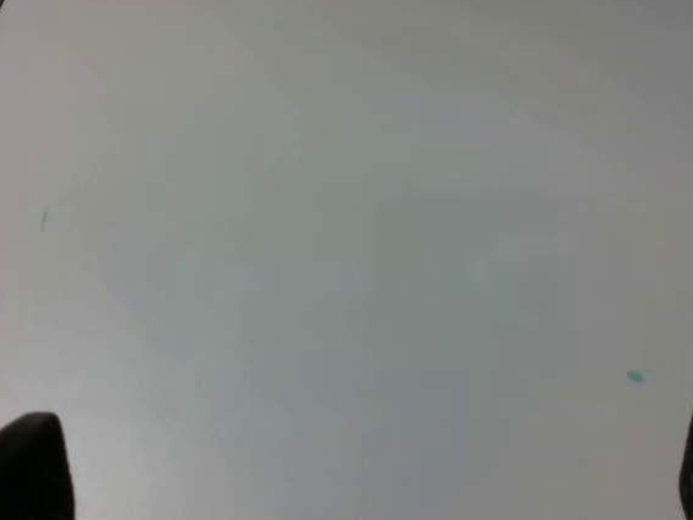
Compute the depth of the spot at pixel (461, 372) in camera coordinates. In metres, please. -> 0.415 metres
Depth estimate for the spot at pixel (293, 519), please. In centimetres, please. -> 36.0 centimetres
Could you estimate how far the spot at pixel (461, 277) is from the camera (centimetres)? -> 45.1 centimetres
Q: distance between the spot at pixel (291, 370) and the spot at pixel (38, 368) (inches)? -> 5.2 inches
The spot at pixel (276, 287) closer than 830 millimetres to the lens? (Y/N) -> Y
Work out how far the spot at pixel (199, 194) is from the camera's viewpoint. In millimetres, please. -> 469 millimetres
